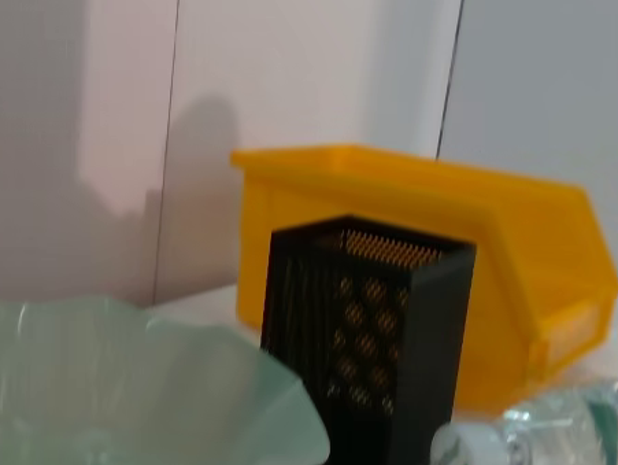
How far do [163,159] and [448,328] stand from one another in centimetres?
27.7

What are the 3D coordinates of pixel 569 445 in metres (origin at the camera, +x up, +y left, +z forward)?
(-0.087, -0.106, 0.354)

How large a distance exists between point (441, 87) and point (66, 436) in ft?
2.025

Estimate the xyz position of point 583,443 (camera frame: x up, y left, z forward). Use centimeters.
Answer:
(-8.7, -11.2, 35.5)

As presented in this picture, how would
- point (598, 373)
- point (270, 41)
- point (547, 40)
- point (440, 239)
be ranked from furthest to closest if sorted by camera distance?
1. point (547, 40)
2. point (270, 41)
3. point (598, 373)
4. point (440, 239)

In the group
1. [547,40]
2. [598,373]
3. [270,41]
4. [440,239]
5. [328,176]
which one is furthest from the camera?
[547,40]

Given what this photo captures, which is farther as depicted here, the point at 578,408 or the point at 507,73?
the point at 507,73

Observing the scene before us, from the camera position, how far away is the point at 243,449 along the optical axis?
334 millimetres

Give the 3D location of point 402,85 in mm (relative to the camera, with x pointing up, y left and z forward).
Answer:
(143, -90, 817)

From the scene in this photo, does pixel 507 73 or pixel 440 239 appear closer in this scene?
pixel 440 239

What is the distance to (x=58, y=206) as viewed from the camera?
1.697ft

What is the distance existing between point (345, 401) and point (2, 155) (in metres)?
0.254

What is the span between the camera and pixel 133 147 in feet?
1.827

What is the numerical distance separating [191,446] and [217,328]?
0.055 meters

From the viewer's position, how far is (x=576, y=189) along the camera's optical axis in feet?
1.770

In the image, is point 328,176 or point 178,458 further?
point 328,176

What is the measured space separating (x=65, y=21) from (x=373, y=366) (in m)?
0.285

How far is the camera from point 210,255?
0.647m

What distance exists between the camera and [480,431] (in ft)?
1.122

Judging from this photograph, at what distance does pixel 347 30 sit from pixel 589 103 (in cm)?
25.1

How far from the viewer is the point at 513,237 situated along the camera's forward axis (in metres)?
0.562

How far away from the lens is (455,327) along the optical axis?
0.387 metres

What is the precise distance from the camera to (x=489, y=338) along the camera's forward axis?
44.6 centimetres
